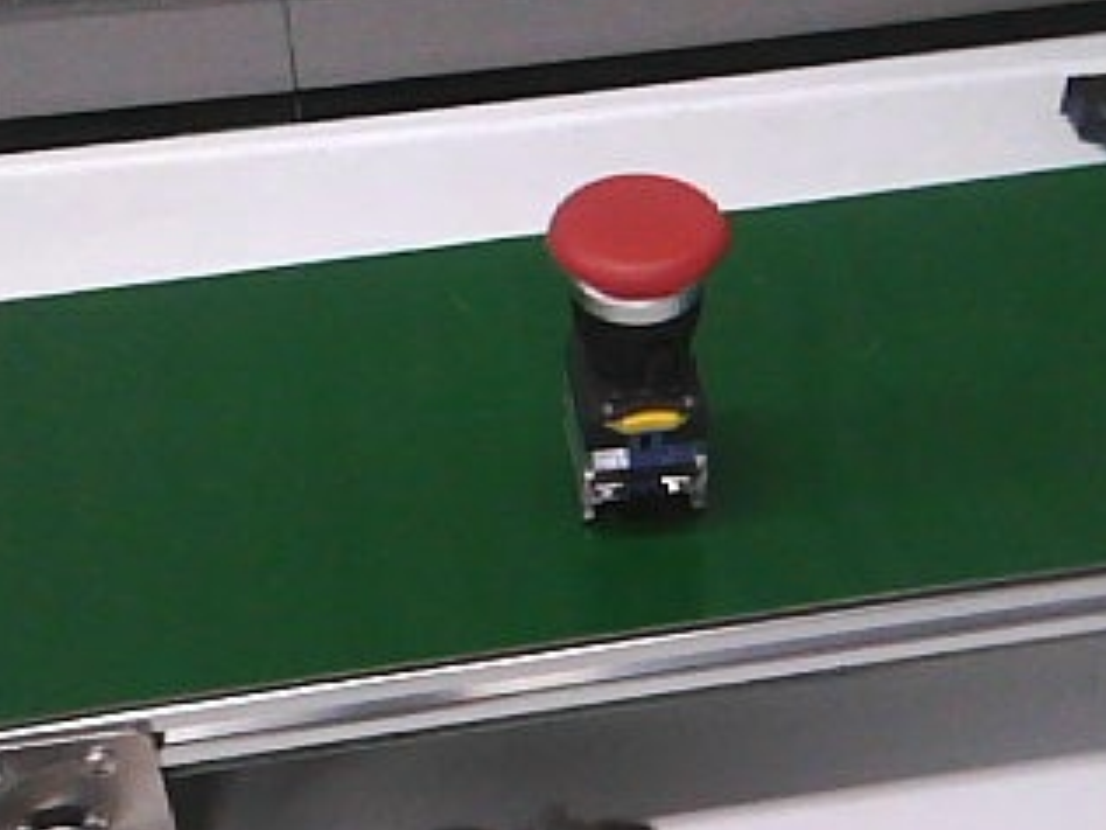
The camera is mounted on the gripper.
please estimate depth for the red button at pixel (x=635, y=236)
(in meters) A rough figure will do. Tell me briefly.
About 0.35 meters.

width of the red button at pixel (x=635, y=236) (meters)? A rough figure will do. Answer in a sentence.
I'd estimate 0.04 meters.

